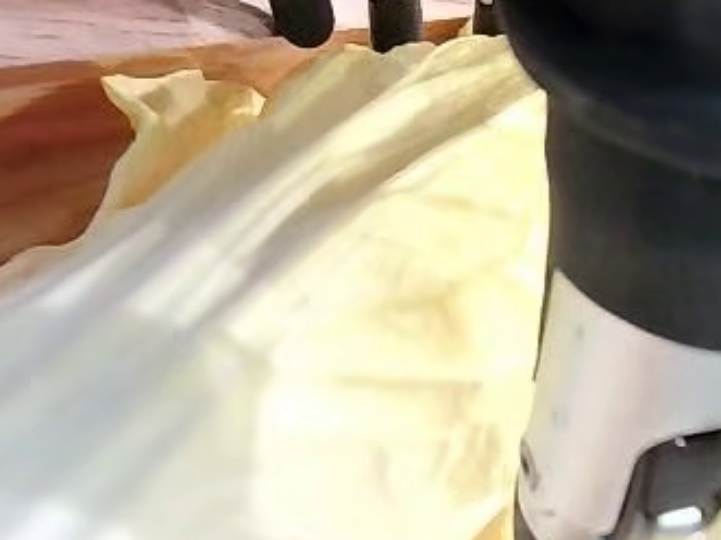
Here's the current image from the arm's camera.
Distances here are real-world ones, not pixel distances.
Please determine how far apart pixel (205, 449) and pixel (44, 430) are.
Answer: 2.9 cm
Please tell me the depth of pixel (44, 430) as seen from the camera.
Answer: 13.8 cm
Could you work out the distance between pixel (554, 103) and pixel (541, 484)?
Answer: 5.1 cm
